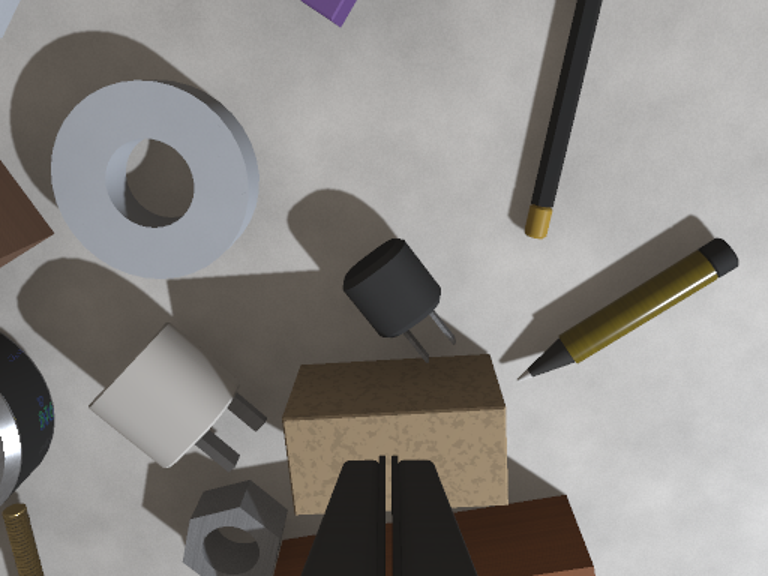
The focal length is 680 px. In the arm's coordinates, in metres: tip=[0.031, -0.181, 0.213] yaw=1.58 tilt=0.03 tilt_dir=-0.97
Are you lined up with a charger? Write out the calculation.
Charger: pixel (395, 291)
Where the gripper would land: (396, 280)
Gap right in the image ≈ 0.000 m
Gap up in the image ≈ -0.004 m
Image right, in the arm's axes = (cos(yaw), sin(yaw)) = (cos(1.58), sin(1.58)) = (-0.009, 1.000)
Image up, in the arm's axes = (-sin(yaw), cos(yaw)) = (-1.000, -0.009)
Move = gap right * image right + gap up * image up = 0.000 * (-0.009, 1.000) + (-0.004) * (-1.000, -0.009) = (0.004, 0.000) m
Goal = tip + move = (0.031, -0.181) + (0.004, 0.000) = (0.035, -0.181) m
Distance to move = sqrt(0.004^2 + 0.000^2) = 0.004 m
Lined up (within 0.02 m)? 0.004 < 0.02, so yes
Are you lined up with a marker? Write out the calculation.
Marker: pixel (638, 306)
Where the gripper would land: (396, 280)
Gap right in the image ≈ 0.092 m
Gap up in the image ≈ -0.015 m
Image right, in the arm's axes = (cos(yaw), sin(yaw)) = (cos(1.58), sin(1.58)) = (-0.009, 1.000)
Image up, in the arm's axes = (-sin(yaw), cos(yaw)) = (-1.000, -0.009)
Move = gap right * image right + gap up * image up = 0.092 * (-0.009, 1.000) + (-0.015) * (-1.000, -0.009) = (0.014, 0.092) m
Goal = tip + move = (0.031, -0.181) + (0.014, 0.092) = (0.045, -0.089) m
Distance to move = sqrt(0.014^2 + 0.092^2) = 0.093 m
Lined up (within 0.02 m)? 0.093 >= 0.02, so no
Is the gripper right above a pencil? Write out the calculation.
Pencil: pixel (563, 116)
Where the gripper would land: (396, 280)
Gap right in the image ≈ 0.060 m
Gap up in the image ≈ 0.055 m
Image right, in the arm's axes = (cos(yaw), sin(yaw)) = (cos(1.58), sin(1.58)) = (-0.009, 1.000)
Image up, in the arm's axes = (-sin(yaw), cos(yaw)) = (-1.000, -0.009)
Move = gap right * image right + gap up * image up = 0.060 * (-0.009, 1.000) + 0.055 * (-1.000, -0.009) = (-0.056, 0.060) m
Goal = tip + move = (0.031, -0.181) + (-0.056, 0.060) = (-0.025, -0.121) m
Distance to move = sqrt((-0.056)^2 + 0.060^2) = 0.082 m
Lined up (within 0.02 m)? 0.082 >= 0.02, so no
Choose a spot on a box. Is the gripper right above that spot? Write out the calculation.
Box: pixel (399, 422)
Where the gripper would land: (396, 280)
Gap right in the image ≈ 0.002 m
Gap up in the image ≈ -0.045 m
Image right, in the arm's axes = (cos(yaw), sin(yaw)) = (cos(1.58), sin(1.58)) = (-0.009, 1.000)
Image up, in the arm's axes = (-sin(yaw), cos(yaw)) = (-1.000, -0.009)
Move = gap right * image right + gap up * image up = 0.002 * (-0.009, 1.000) + (-0.045) * (-1.000, -0.009) = (0.045, 0.002) m
Goal = tip + move = (0.031, -0.181) + (0.045, 0.002) = (0.076, -0.179) m
Distance to move = sqrt(0.045^2 + 0.002^2) = 0.045 m
Lined up (within 0.02 m)? 0.045 >= 0.02, so no
